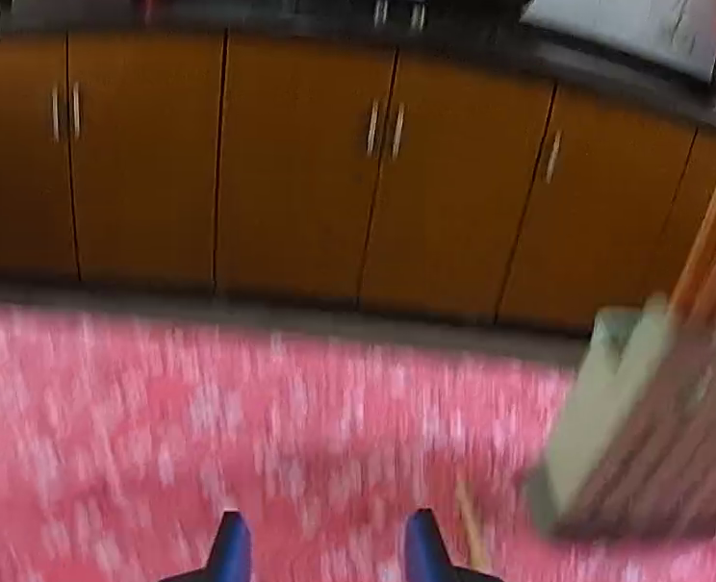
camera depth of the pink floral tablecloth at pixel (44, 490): 253 millimetres.
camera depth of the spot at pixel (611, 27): 1744 millimetres.
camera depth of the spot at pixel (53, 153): 1336 millimetres.
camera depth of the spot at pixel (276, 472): 294 millimetres.
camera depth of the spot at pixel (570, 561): 269 millimetres.
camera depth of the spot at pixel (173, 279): 1540 millimetres.
